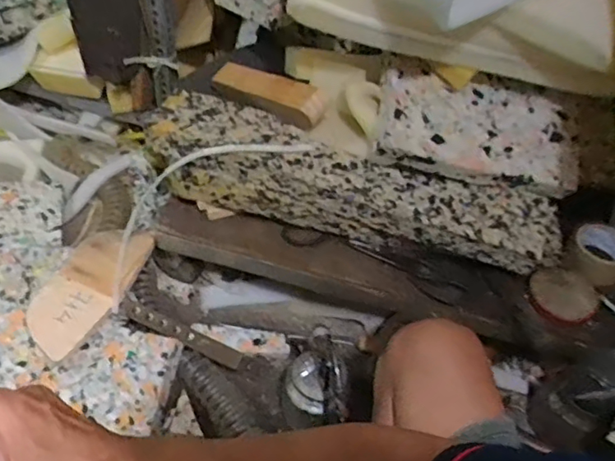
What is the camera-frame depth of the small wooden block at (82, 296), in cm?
95.2
